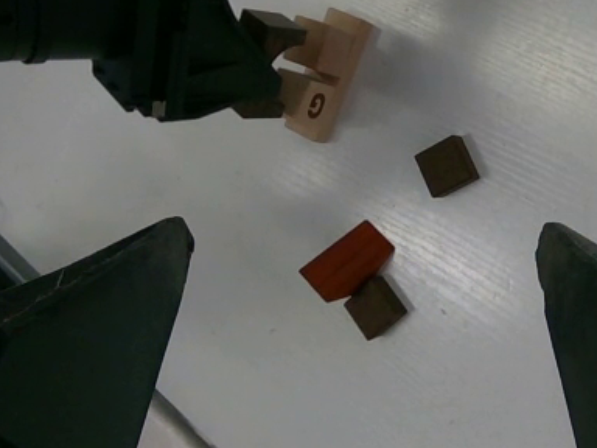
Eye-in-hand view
1. To push the small dark block @ column 448, row 168 off the nearer of the photo's left and right edges, which side of it do I poke, right or left? Return JSON.
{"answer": "left"}
2. If this photo were printed on thin paper and viewed from the front, which side would the small dark block @ column 448, row 168 be on, left or right? Return JSON.
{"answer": "right"}
3. Going from the bottom of the image toward the top, which do you get to later: the reddish block @ column 361, row 254 or the small dark block @ column 448, row 168? Return JSON.
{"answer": "the small dark block"}
